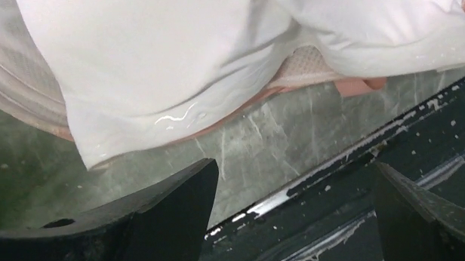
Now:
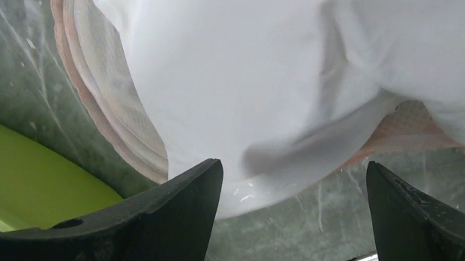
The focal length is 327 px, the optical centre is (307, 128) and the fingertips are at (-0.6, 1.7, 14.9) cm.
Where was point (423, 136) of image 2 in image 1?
[312, 76]
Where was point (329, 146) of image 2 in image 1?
[245, 76]
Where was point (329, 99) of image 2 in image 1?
[254, 26]
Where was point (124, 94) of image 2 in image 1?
out of view
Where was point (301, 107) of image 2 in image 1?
[231, 32]
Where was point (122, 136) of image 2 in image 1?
out of view
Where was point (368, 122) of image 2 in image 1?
[275, 59]
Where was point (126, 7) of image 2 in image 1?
out of view
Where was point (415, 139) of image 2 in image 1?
[306, 79]
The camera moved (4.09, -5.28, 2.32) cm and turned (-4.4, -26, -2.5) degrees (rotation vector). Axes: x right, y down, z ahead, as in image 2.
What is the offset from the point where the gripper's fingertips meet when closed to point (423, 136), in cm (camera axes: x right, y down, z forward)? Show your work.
Match in image 1: (312, 76)
Lens distortion: small
With the camera's turn undone = (312, 76) rotated by (4.4, 26, 2.5) degrees = (478, 45)
Parallax in y = 45 − 136 = -91 px
Pixels from centre = 45 − 128 = -83 px
Depth = (focal length × move down − pixels from centre × move ahead) / parallax = (327 × (-5.28) − (-83) × 2.32) / (-91) = (-1726.56 − (-192.56)) / (-91) = -1534 / (-91) = 16.9 cm
Right of the camera = (x − centre x) × depth / focal length = (423 − 307) × 16.9 / 327 = 6.0 cm
Down from the camera = (y − centre y) × depth / focal length = (136 − 128) × 16.9 / 327 = 0.4 cm
Offset = (right, down, depth) − fingertips = (6.0, 0.4, 16.9) − (-0.6, 1.7, 14.9) = (6.6, -1.3, 2.0) cm
Between the fingers? no
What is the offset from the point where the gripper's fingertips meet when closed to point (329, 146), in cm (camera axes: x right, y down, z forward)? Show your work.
Match in image 1: (245, 76)
Lens distortion: small
With the camera's turn undone = (245, 76) rotated by (4.4, 26, 2.5) degrees = (400, 49)
Parallax in y = 49 − 146 = -97 px
Pixels from centre = 49 − 128 = -79 px
Depth = (focal length × move down − pixels from centre × move ahead) / parallax = (327 × (-5.28) − (-79) × 2.32) / (-97) = (-1726.56 − (-183.28)) / (-97) = -1543.28 / (-97) = 15.9 cm
Right of the camera = (x − centre x) × depth / focal length = (329 − 307) × 15.9 / 327 = 1.1 cm
Down from the camera = (y − centre y) × depth / focal length = (146 − 128) × 15.9 / 327 = 0.9 cm
Offset = (right, down, depth) − fingertips = (1.1, 0.9, 15.9) − (-0.6, 1.7, 14.9) = (1.7, -0.8, 1.0) cm
Between the fingers? maybe
